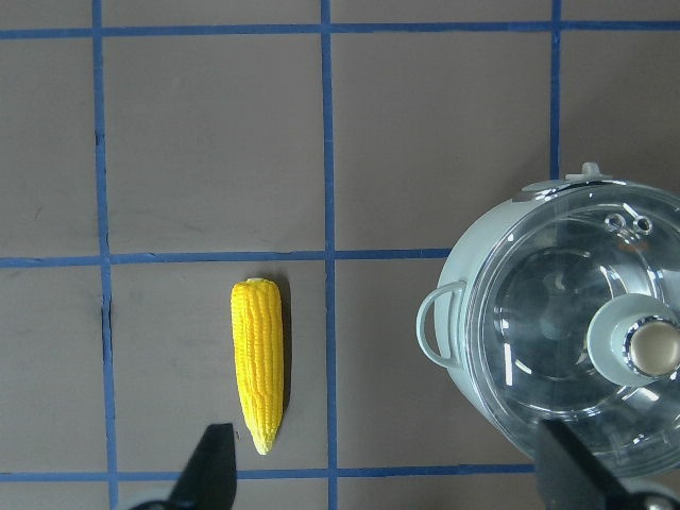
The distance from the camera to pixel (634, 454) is 0.411 m.
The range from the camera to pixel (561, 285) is 0.460 m.
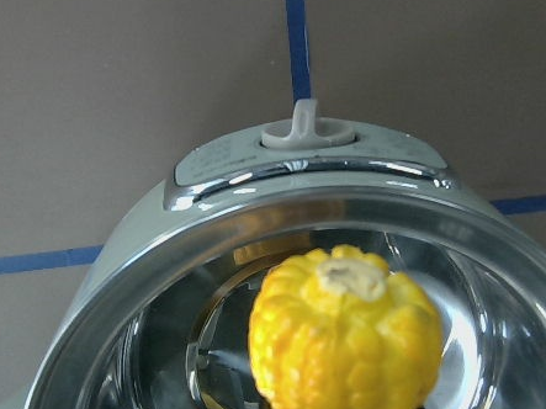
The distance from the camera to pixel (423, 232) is 0.200 m.
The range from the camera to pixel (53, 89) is 0.308 m.
